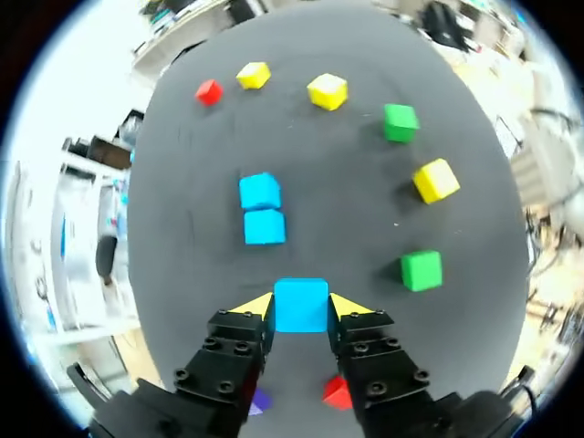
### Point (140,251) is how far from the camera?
around 25.1 centimeters

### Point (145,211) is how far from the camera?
around 25.8 centimeters

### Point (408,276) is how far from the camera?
around 14.5 centimeters

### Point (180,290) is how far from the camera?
around 21.9 centimeters

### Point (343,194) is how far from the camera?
around 18.7 centimeters

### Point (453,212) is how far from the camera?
around 15.8 centimeters

